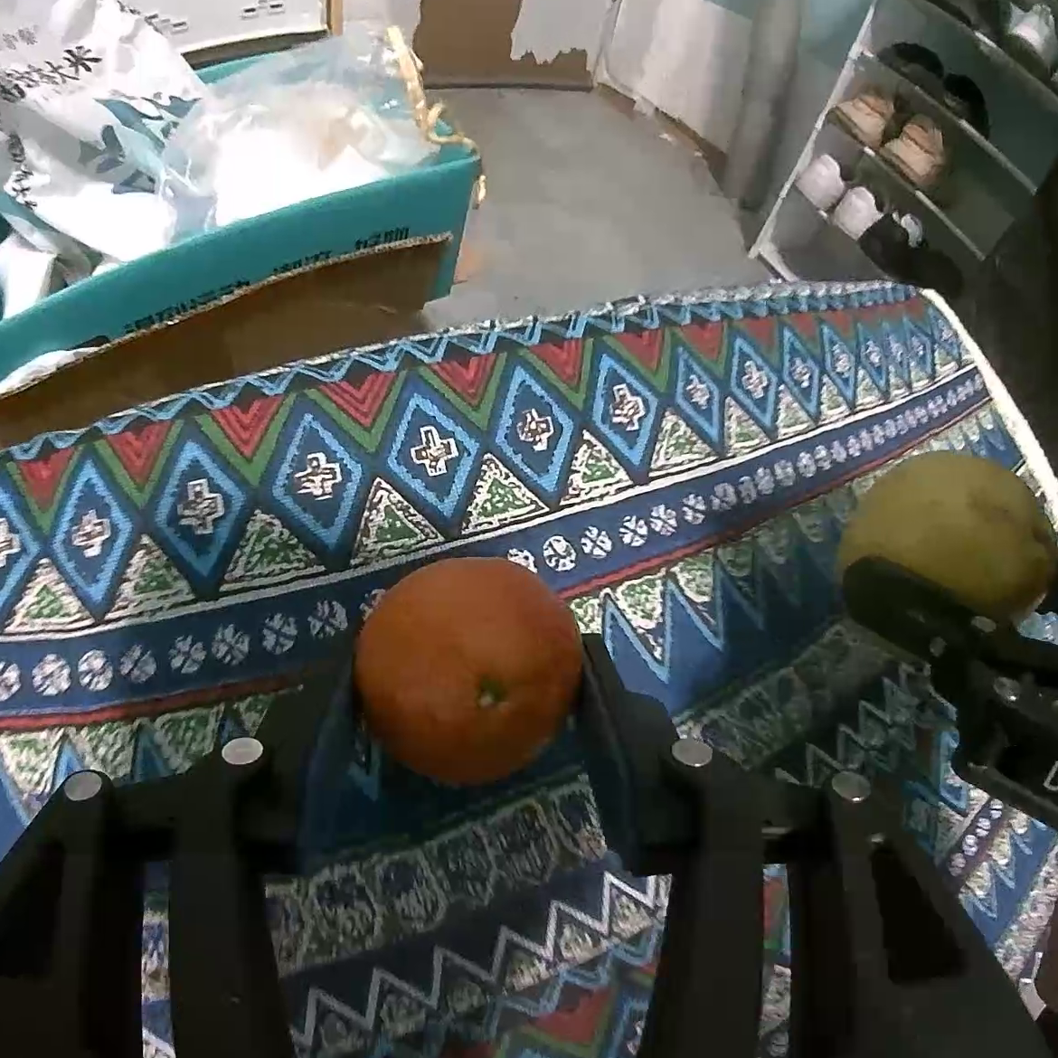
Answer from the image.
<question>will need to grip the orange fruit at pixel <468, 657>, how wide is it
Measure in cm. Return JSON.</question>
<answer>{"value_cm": 4.1}</answer>
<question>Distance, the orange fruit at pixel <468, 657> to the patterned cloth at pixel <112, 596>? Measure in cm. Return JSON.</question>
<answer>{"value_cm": 11.0}</answer>
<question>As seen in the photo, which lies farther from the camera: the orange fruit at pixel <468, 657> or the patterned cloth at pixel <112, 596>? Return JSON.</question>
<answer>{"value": "patterned cloth"}</answer>
